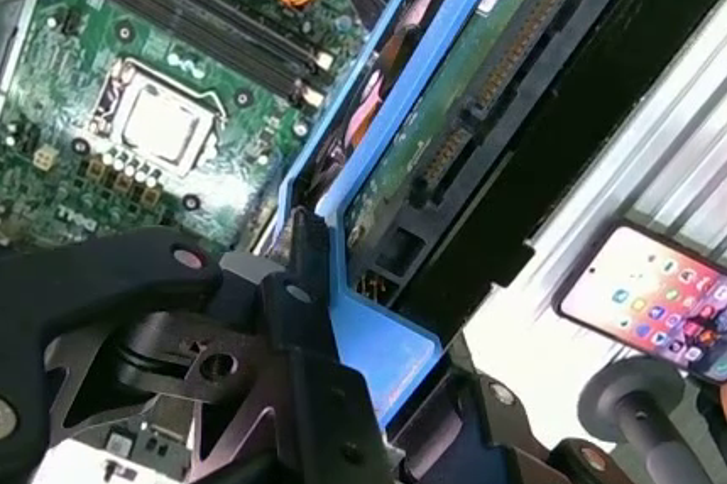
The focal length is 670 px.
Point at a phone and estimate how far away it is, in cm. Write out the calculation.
Location: (639, 290)
Edge pixels: (651, 357), (696, 256)
Size in the image = √((696 − 651)² + (357 − 256)²) = 111 px
Physical size ≈ 8.1 cm
Distance = focal length × physical size ÷ size in the image = 670 × 8.1 ÷ 111 = 48.9 cm
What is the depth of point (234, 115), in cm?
40.0
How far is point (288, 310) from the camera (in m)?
0.112
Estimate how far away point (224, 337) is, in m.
0.109
